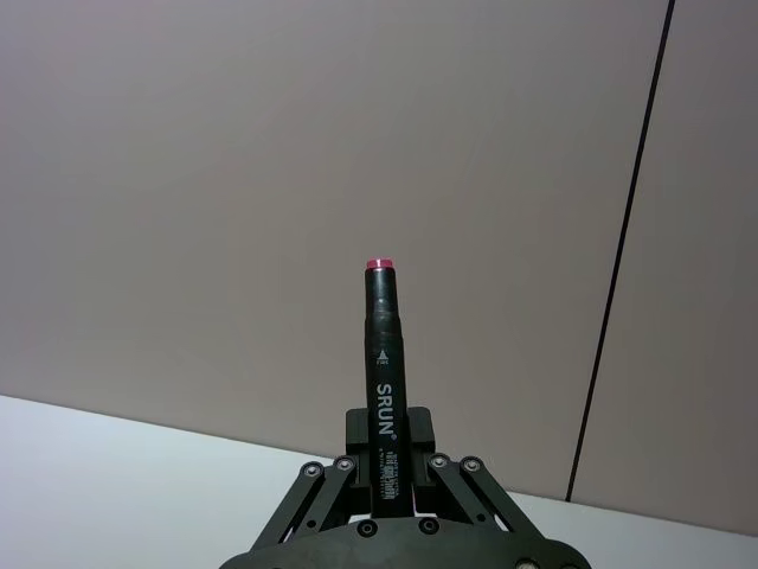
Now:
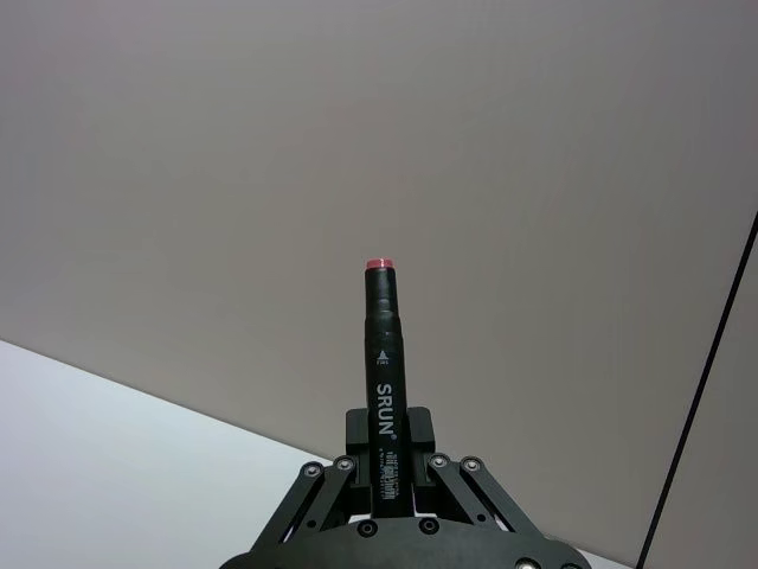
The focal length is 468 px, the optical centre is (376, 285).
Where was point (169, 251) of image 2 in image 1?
[125, 290]
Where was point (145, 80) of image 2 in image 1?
[70, 131]
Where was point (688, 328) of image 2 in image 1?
[584, 309]
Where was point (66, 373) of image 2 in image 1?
[45, 414]
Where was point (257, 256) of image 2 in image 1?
[210, 286]
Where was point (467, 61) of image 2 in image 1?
[373, 96]
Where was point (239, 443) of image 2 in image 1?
[222, 453]
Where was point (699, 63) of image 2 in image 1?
[567, 89]
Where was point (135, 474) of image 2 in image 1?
[133, 499]
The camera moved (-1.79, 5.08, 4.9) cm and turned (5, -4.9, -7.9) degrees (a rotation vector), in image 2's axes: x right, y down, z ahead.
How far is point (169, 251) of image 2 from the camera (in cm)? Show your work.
In image 1: (125, 290)
Lens distortion: small
Without the rotation = (125, 290) rotated by (-5, 4.9, 7.9) degrees = (173, 299)
Parallax in y = 299 − 251 = 48 px
Pixels from centre = 299 − 285 = 14 px
Depth = (focal length × move down − pixels from centre × move ahead) ÷ parallax = (468 × 5.08 − 14 × 4.9) ÷ 48 = (2377.44 − 68.6) ÷ 48 = 2308.84 ÷ 48 = 48.1 cm
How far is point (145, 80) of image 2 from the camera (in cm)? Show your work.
In image 1: (70, 131)
Lens distortion: small
Without the rotation = (70, 131) rotated by (-5, 4.9, 7.9) degrees = (150, 146)
Parallax in y = 146 − 80 = 66 px
Pixels from centre = 146 − 285 = -139 px
Depth = (focal length × move down − pixels from centre × move ahead) ÷ parallax = (468 × 5.08 − (-139) × 4.9) ÷ 66 = (2377.44 − (-681.1)) ÷ 66 = 3058.54 ÷ 66 = 46.3 cm
